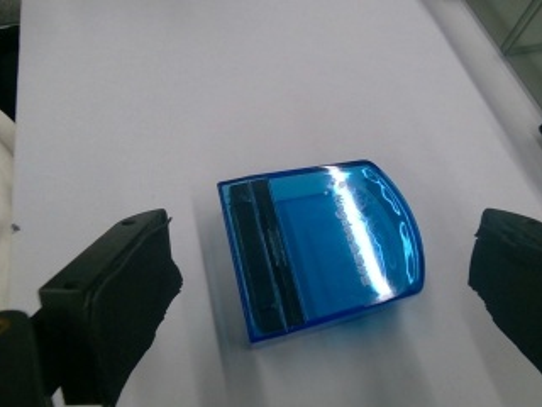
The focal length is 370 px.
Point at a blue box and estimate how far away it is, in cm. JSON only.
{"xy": [320, 246], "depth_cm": 11.0}
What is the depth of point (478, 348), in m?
0.120
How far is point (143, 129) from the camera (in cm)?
14.9
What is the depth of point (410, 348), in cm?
11.9
